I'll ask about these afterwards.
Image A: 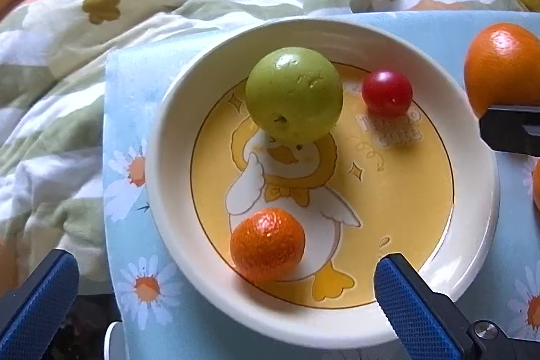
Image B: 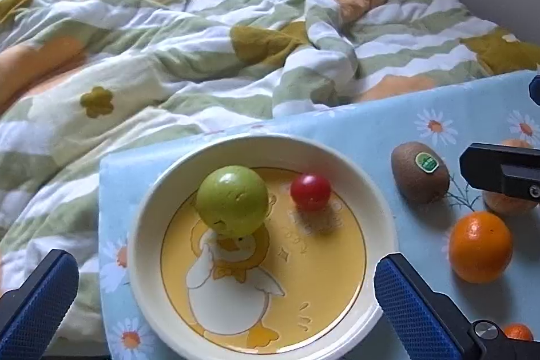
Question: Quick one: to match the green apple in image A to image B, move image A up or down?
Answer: down

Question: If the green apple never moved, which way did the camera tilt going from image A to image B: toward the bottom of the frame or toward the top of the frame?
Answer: toward the top of the frame

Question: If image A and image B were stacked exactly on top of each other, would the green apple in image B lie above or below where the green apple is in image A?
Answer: below

